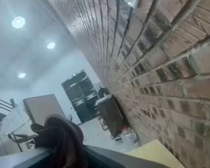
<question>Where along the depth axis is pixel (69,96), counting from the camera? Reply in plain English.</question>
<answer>Maybe 5.41 metres.</answer>
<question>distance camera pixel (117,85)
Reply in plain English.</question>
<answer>1.30 metres or so.</answer>
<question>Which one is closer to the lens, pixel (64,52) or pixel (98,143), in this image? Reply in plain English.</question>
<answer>It's pixel (98,143).</answer>
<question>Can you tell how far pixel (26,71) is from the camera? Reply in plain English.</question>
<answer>Roughly 4.61 metres from the viewpoint.</answer>
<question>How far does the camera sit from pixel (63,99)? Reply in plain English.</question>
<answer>Approximately 5.12 metres.</answer>
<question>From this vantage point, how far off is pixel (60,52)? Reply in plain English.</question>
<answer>Depth: 5.47 metres.</answer>
